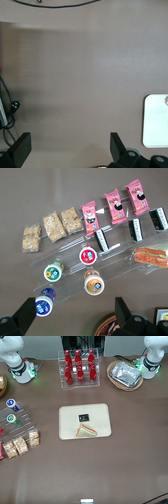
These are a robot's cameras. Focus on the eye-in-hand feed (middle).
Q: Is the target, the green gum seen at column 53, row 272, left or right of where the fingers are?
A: left
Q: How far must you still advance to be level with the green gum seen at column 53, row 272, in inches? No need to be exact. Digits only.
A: 10
